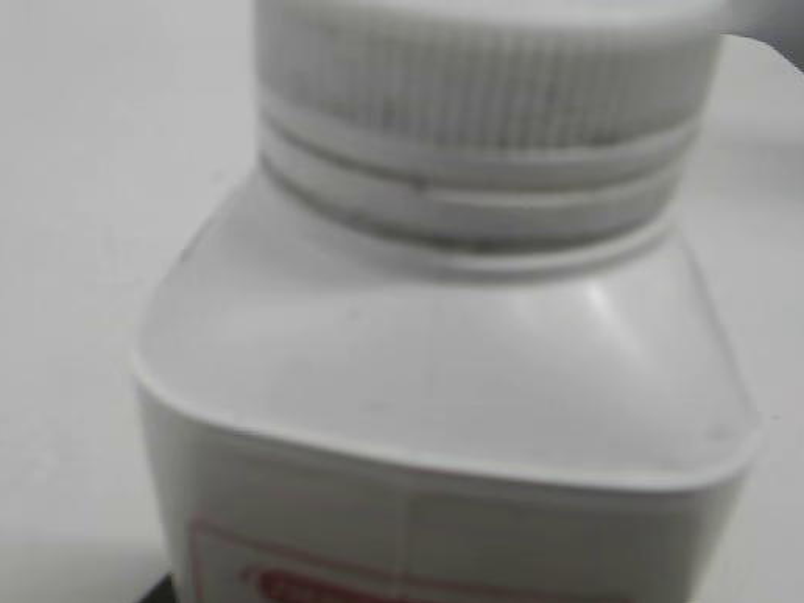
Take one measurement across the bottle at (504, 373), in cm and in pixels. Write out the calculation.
Actual size ≈ 17.0 cm
Opposite edges: (137, 373), (737, 373)
Apparent size = 737 − 137 = 600 px
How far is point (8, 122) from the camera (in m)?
0.337
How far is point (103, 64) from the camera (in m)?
0.405
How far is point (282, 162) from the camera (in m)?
0.316
